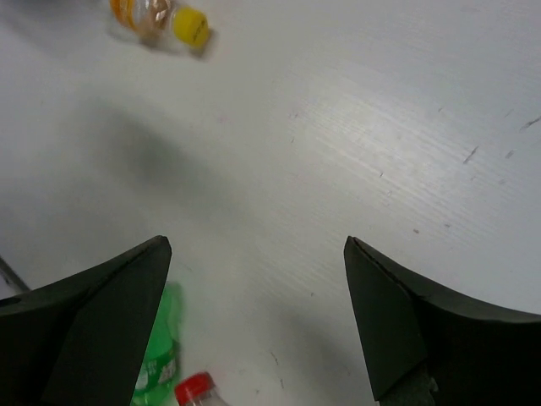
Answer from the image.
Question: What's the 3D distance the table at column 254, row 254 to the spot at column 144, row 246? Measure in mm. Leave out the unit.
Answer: 181

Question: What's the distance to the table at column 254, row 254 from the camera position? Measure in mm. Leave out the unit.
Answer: 304

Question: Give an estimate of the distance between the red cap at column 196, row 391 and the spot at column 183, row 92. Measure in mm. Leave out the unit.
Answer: 288

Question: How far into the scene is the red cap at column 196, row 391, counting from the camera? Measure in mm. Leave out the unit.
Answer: 292

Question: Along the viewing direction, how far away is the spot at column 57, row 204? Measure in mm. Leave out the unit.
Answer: 401

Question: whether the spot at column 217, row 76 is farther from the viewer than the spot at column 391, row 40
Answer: Yes

